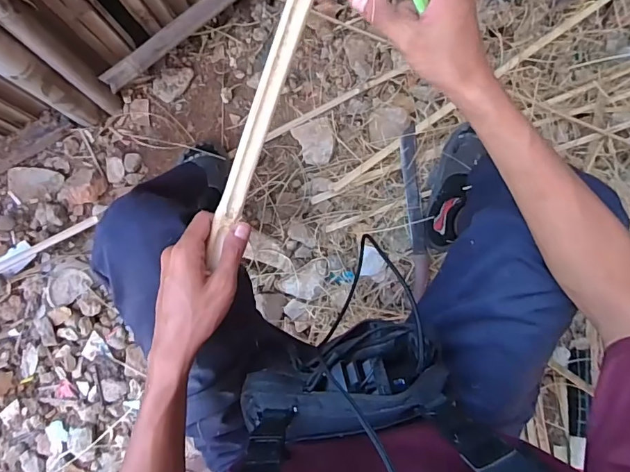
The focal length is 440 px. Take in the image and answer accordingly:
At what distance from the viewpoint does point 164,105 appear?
1.127m

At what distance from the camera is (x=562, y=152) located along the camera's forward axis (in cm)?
101.2

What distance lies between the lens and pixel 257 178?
1088 mm

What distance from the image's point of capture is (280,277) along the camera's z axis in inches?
41.45

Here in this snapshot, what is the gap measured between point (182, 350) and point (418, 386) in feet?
0.787

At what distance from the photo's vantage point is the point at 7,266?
1110 mm

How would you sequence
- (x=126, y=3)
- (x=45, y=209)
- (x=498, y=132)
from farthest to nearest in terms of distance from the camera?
(x=45, y=209) > (x=126, y=3) > (x=498, y=132)

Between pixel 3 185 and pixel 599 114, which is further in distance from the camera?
pixel 3 185

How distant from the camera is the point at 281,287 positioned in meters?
1.053

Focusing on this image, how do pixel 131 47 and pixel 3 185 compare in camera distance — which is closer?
pixel 131 47

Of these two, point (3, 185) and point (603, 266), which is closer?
point (603, 266)

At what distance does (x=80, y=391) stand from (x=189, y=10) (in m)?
0.934

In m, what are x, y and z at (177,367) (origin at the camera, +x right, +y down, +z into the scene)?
(-0.128, 0.123, 0.410)

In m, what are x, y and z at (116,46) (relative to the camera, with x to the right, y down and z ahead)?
(-0.444, -0.423, 0.984)

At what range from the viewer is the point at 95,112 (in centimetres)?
108.4

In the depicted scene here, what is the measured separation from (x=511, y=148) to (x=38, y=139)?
3.719 ft

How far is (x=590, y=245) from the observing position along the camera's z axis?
15.88 inches

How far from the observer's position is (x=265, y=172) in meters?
1.084

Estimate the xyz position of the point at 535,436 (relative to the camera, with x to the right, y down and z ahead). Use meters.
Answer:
(0.487, 0.444, 0.976)

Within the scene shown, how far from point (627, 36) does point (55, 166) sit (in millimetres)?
1431

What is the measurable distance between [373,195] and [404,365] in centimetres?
56.2

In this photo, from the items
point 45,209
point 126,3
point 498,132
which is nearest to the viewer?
point 498,132

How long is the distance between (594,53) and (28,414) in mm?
1602
